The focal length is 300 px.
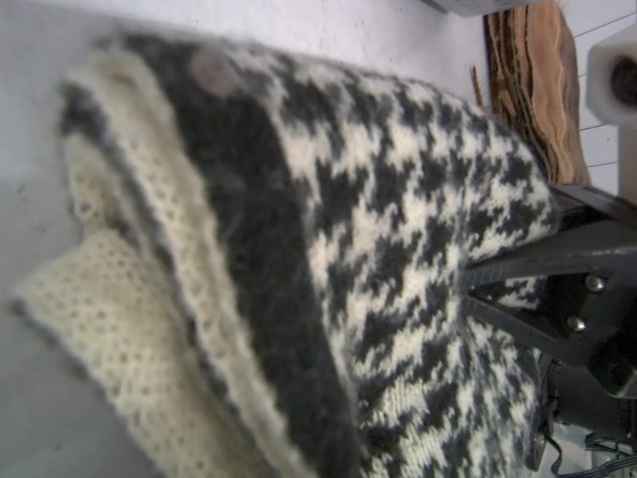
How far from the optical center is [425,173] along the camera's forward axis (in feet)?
0.30

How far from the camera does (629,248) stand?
0.13m

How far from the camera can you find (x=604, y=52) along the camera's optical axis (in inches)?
5.06

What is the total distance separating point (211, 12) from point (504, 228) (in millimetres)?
133

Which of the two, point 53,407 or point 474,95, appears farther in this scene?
point 474,95

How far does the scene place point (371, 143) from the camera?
2.93 inches

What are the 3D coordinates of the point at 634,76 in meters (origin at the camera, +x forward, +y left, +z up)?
(0.123, -0.116, 0.057)

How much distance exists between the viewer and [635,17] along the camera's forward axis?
489mm

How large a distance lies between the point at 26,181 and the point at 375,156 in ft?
0.26

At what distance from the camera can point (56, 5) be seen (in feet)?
0.20

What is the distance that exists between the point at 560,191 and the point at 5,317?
0.774 ft

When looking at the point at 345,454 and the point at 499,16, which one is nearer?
the point at 345,454

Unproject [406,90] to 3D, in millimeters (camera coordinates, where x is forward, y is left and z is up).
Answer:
(89, -25, 40)

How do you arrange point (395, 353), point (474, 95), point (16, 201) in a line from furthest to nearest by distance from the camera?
point (474, 95)
point (395, 353)
point (16, 201)

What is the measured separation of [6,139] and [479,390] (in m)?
0.17

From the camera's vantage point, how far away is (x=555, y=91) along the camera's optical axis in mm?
333

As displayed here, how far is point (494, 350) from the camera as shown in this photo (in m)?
0.15

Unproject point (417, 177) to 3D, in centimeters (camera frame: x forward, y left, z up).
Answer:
(8.9, -2.8, 1.6)

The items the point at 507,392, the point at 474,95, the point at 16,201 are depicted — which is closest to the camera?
the point at 16,201

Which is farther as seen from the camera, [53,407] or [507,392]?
[507,392]

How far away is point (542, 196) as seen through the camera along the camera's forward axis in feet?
0.45

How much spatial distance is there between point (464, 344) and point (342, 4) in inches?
5.92

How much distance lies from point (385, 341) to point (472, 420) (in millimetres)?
68
